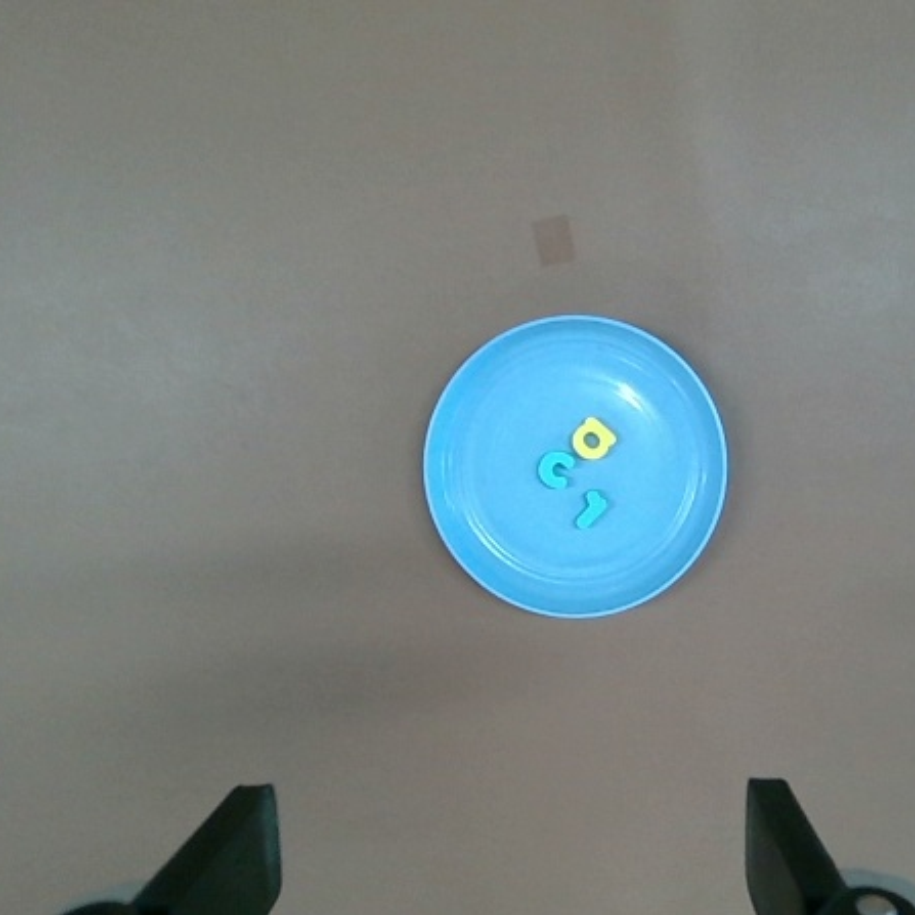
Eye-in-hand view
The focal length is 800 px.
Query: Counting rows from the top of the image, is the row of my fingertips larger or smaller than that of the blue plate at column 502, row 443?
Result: The row number is larger for the fingertips.
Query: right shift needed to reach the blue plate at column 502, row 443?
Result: No
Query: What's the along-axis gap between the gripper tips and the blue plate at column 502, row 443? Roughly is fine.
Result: The blue plate at column 502, row 443: 15 inches.
